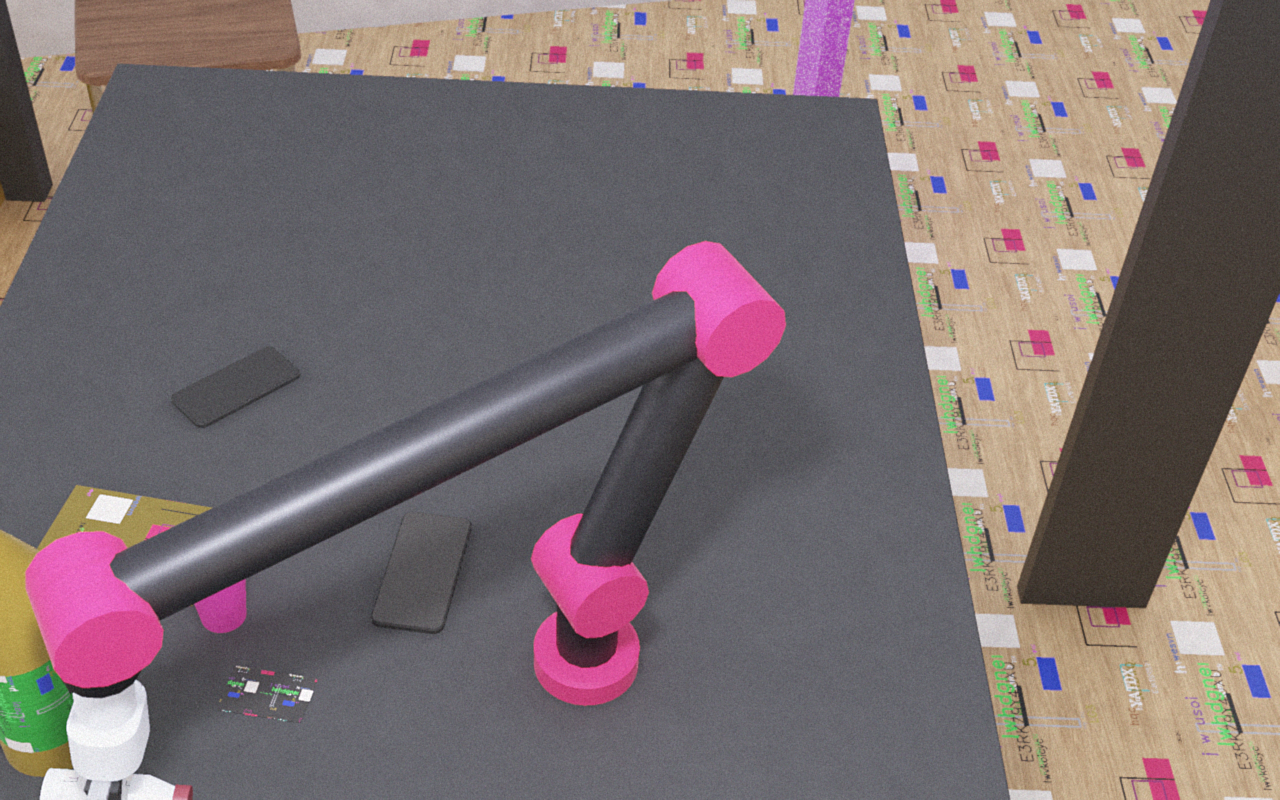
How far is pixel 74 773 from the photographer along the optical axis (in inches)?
52.61

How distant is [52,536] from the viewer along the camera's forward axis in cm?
165.2

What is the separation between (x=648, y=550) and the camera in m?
1.700

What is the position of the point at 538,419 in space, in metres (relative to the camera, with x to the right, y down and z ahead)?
(-0.082, 0.016, 1.262)

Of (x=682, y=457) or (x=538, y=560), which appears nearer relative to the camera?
(x=682, y=457)

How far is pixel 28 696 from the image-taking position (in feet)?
4.517

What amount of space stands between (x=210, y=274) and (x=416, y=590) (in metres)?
0.613

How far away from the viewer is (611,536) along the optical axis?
4.679 feet

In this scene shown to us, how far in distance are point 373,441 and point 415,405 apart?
24.42 inches

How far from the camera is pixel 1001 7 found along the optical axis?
4358mm

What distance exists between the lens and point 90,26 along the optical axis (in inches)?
124.97

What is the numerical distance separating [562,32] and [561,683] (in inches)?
114.42

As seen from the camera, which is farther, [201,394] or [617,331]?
[201,394]

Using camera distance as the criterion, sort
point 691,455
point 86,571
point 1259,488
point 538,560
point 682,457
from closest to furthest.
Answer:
point 86,571
point 682,457
point 538,560
point 691,455
point 1259,488

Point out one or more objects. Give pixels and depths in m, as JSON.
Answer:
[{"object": "phone", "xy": [235, 387], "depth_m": 1.845}]

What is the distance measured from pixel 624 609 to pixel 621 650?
9.6cm

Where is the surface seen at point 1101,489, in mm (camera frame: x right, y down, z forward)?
(762, 148, 2564)

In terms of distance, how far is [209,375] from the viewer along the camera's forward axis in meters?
1.858
